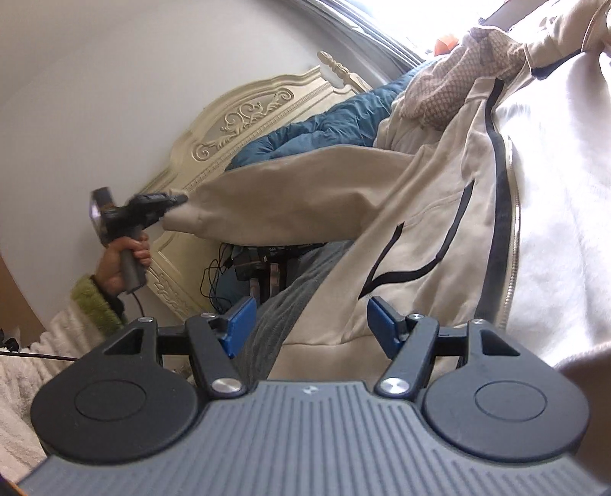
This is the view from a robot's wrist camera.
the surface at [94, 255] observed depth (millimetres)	1042
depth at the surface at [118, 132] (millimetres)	1194
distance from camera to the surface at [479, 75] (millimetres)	461
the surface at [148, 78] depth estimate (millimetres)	1322
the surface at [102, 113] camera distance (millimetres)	1168
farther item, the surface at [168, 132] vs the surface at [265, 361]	surface at [168, 132]
